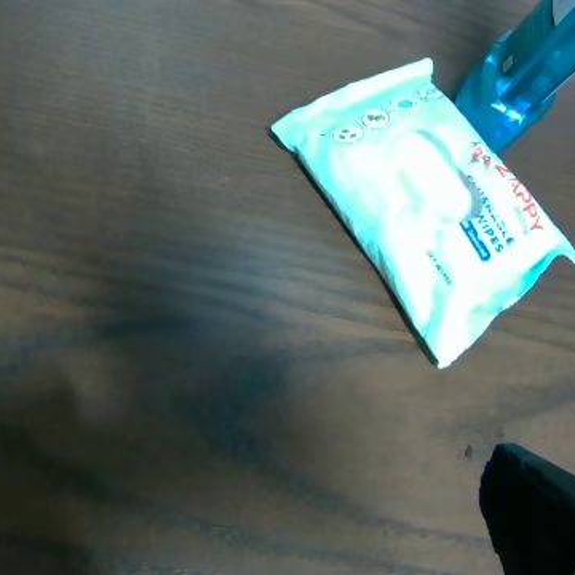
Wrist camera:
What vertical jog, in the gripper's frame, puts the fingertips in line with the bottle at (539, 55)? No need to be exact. 7cm up
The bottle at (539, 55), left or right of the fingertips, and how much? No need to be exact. 14cm right
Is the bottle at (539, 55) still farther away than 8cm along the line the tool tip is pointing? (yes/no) Yes
